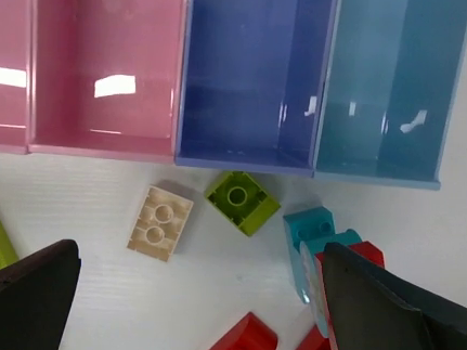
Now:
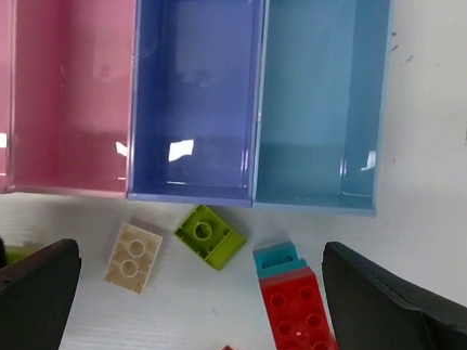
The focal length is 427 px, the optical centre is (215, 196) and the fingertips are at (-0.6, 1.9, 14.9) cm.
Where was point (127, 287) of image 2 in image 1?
[152, 255]
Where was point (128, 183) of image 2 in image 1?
[174, 146]
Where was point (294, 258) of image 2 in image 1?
[331, 227]
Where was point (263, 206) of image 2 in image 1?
[323, 176]
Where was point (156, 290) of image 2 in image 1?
[183, 257]
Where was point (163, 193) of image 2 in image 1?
[213, 158]
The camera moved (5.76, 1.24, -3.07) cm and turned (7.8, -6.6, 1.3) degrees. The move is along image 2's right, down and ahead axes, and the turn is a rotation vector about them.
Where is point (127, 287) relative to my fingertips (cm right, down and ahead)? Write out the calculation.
Same point in image 1: (152, 255)
Lens distortion: small
Without the rotation = (152, 255) rotated by (-7.8, 6.6, -1.3) degrees = (203, 316)
Parallax in x = 203 - 127 = 76 px
Pixels from centre = 203 - 215 = -12 px
Depth = (focal length * move right - pixels from centre * move ahead) / parallax = (427 * 5.76 - (-12) * (-3.07)) / 76 = (2459.52 - 36.84) / 76 = 2422.68 / 76 = 31.9 cm
Right of the camera = (x - centre x) * depth / focal length = (127 - 215) * 31.9 / 427 = -6.6 cm
Down from the camera = (y - centre y) * depth / focal length = (287 - 196) * 31.9 / 427 = 6.8 cm
From the fingertips = (right, down, depth) - fingertips = (-6.6, 6.8, 31.9) - (-0.6, 1.9, 14.9) = (-6.0, 4.9, 17.0) cm
Would closing now pinch that exact spot? no
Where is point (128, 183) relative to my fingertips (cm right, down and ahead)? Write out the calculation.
Same point in image 1: (174, 146)
Lens distortion: small
Without the rotation = (174, 146) rotated by (-7.8, 6.6, -1.3) degrees = (223, 205)
Parallax in x = 223 - 128 = 95 px
Pixels from centre = 223 - 215 = 8 px
Depth = (focal length * move right - pixels from centre * move ahead) / parallax = (427 * 5.76 - 8 * (-3.07)) / 95 = (2459.52 - (-24.56)) / 95 = 2484.08 / 95 = 26.1 cm
Right of the camera = (x - centre x) * depth / focal length = (128 - 215) * 26.1 / 427 = -5.3 cm
Down from the camera = (y - centre y) * depth / focal length = (183 - 196) * 26.1 / 427 = -0.8 cm
From the fingertips = (right, down, depth) - fingertips = (-5.3, -0.8, 26.1) - (-0.6, 1.9, 14.9) = (-4.7, -2.7, 11.2) cm
Would closing now pinch that exact spot? no
